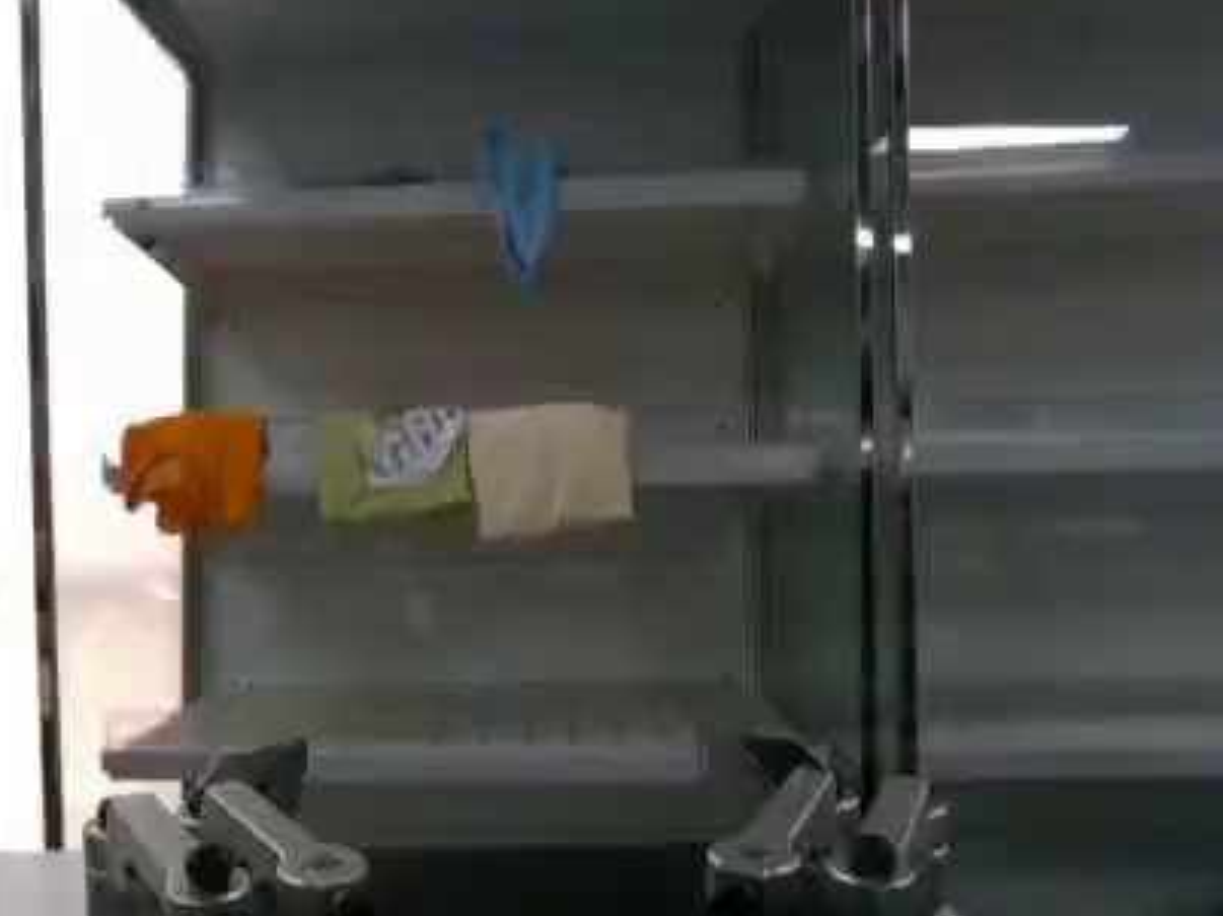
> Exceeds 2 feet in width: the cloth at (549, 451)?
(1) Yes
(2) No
2
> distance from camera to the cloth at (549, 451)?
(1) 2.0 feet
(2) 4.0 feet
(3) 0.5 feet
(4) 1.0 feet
2
